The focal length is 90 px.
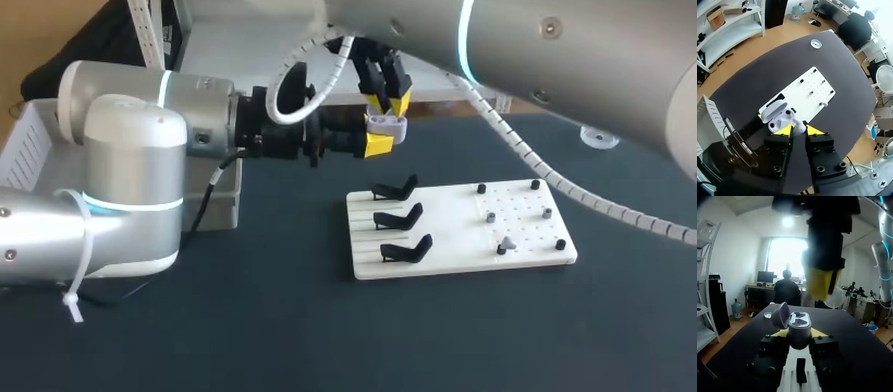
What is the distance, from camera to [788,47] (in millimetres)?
357

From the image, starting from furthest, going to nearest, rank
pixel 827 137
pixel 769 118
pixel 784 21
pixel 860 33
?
1. pixel 784 21
2. pixel 860 33
3. pixel 769 118
4. pixel 827 137

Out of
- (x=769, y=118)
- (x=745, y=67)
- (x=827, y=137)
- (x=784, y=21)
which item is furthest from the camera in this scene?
(x=784, y=21)

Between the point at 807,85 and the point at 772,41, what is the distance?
1.26 meters

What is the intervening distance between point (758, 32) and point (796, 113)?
4.696 ft

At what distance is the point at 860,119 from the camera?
1.287ft

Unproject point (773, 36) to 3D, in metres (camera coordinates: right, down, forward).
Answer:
(-0.397, -1.035, 1.174)

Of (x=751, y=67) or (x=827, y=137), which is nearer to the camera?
(x=827, y=137)

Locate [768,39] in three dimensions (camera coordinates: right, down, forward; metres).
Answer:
(-0.463, -0.977, 1.152)

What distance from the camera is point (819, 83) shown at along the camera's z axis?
355 mm

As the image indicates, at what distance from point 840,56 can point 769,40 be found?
122.4 centimetres

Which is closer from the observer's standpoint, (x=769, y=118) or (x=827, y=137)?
(x=827, y=137)

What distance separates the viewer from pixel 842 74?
400 millimetres

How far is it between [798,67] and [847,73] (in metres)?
0.28

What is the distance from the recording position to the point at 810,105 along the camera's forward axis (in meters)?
0.33

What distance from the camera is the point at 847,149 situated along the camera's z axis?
346 mm

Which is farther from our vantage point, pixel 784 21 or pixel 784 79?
pixel 784 21

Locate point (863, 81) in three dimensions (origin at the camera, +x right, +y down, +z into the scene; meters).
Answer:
(0.462, -0.107, 0.445)

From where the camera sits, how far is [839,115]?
1.182ft

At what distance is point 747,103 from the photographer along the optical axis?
287mm

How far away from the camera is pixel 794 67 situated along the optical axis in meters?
0.35

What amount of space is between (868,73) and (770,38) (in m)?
2.55

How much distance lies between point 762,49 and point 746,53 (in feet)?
0.90
